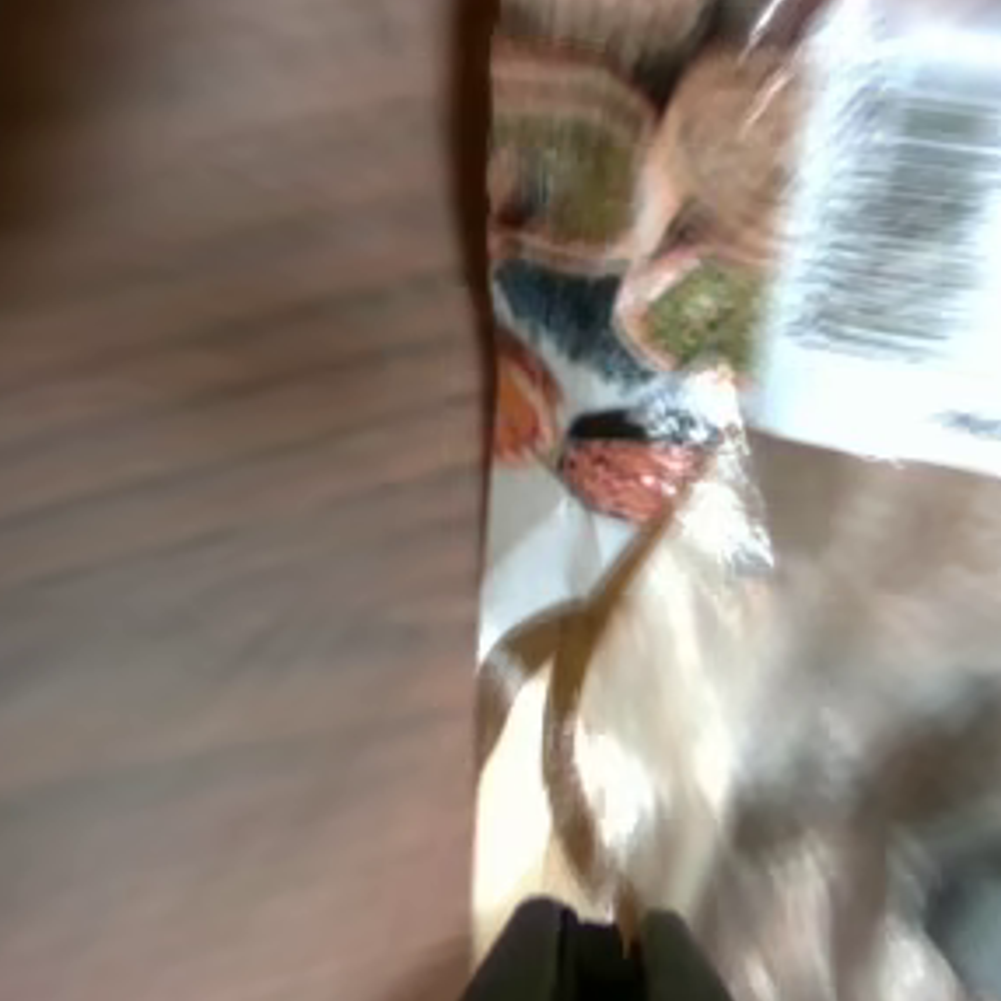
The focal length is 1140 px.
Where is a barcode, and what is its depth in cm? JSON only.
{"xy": [904, 166], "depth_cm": 12.1}
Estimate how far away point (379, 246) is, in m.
0.104
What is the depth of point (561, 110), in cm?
10.5
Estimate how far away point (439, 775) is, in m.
0.138
